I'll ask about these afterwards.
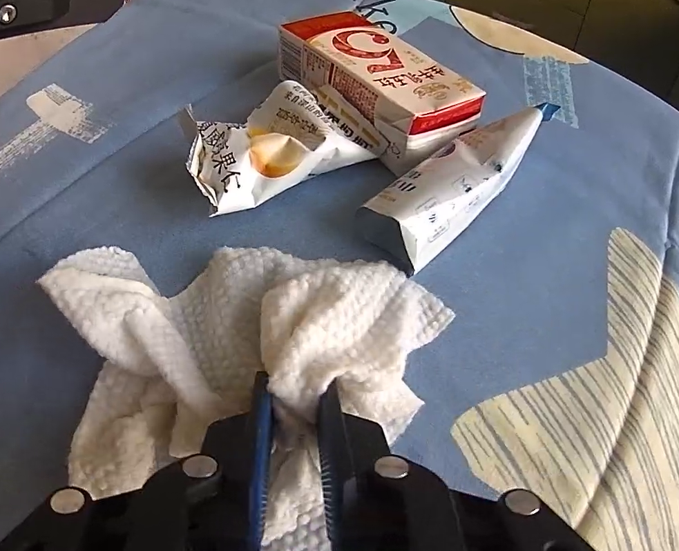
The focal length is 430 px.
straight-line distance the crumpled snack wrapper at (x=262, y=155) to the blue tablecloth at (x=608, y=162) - 20.9 cm
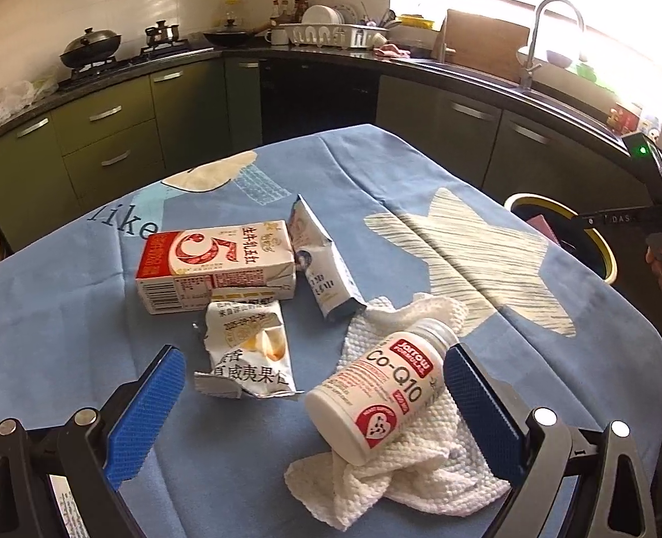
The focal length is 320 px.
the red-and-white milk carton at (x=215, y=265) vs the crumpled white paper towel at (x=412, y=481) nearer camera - the crumpled white paper towel
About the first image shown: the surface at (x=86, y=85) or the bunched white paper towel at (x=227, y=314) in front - the bunched white paper towel at (x=227, y=314)
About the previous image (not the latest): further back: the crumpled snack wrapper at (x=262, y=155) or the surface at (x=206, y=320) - the crumpled snack wrapper at (x=262, y=155)
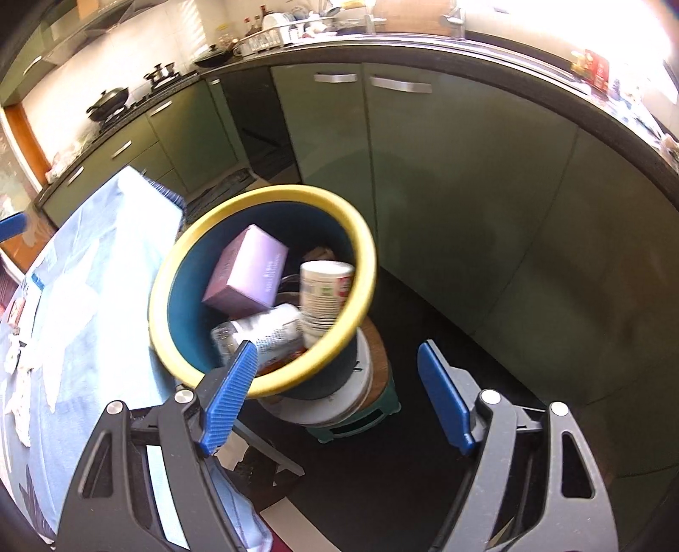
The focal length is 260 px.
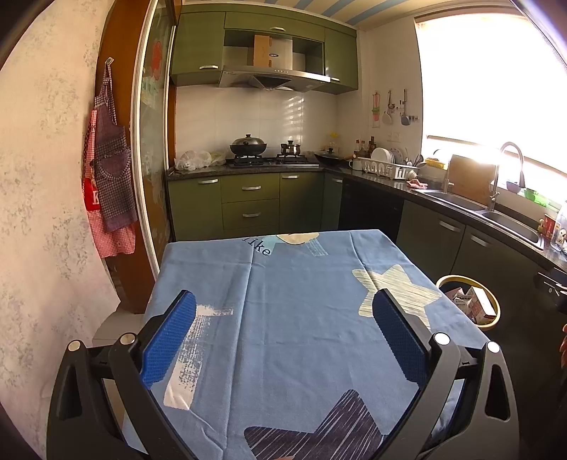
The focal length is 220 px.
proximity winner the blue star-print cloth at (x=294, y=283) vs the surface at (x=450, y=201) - the blue star-print cloth at (x=294, y=283)
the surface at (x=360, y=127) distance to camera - 185.9 cm
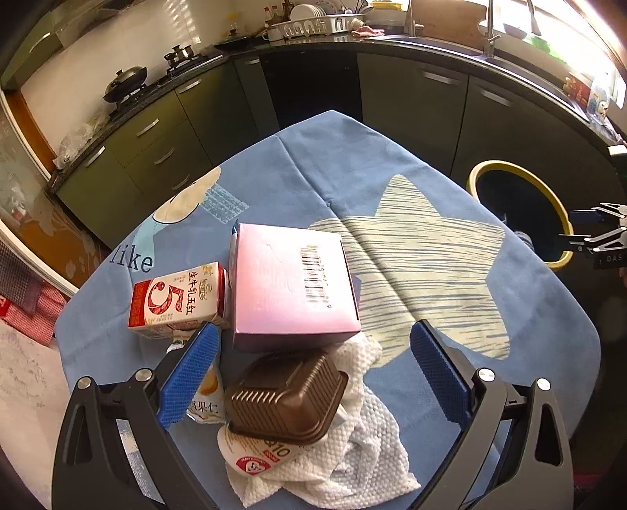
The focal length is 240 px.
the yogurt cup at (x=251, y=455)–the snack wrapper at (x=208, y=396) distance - 6.6 cm
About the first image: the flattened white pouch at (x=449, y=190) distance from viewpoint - 15.9 cm
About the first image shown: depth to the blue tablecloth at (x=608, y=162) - 22.0 cm
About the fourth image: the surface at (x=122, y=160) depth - 79.3 cm
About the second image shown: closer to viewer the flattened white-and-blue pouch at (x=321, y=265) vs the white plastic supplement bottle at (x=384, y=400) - the white plastic supplement bottle
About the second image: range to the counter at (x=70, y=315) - 19.5 cm
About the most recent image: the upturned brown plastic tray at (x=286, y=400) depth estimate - 10.5 cm
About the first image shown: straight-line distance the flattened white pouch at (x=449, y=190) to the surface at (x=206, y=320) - 10.3 cm
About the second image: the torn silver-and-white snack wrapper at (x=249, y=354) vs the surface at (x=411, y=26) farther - the surface at (x=411, y=26)
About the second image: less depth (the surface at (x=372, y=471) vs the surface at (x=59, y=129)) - the surface at (x=372, y=471)
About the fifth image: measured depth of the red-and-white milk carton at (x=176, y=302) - 19.1 cm
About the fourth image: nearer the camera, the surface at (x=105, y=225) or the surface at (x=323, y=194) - the surface at (x=105, y=225)
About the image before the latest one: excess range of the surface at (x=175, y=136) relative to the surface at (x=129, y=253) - 77.2 cm
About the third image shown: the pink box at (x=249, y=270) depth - 25.2 cm
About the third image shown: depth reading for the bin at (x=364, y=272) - 20.3 cm
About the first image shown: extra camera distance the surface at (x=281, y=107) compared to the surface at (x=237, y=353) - 4.9 cm
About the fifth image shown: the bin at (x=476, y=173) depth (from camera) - 31.7 cm
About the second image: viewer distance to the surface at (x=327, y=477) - 14.2 cm
